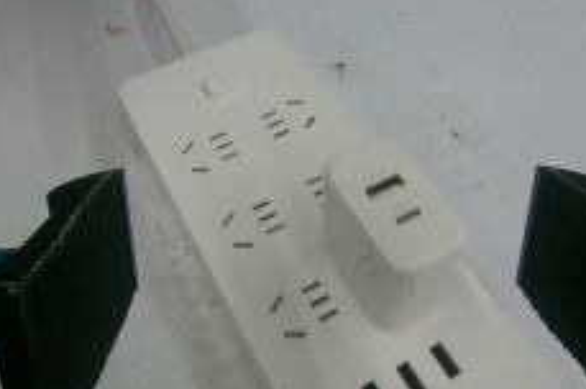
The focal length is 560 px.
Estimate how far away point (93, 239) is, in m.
0.10
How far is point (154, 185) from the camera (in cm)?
27.3
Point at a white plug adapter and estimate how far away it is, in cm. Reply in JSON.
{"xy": [395, 231], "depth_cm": 16.4}
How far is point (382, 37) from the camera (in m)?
0.32
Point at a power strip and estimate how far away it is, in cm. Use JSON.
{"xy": [405, 380], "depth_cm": 19.0}
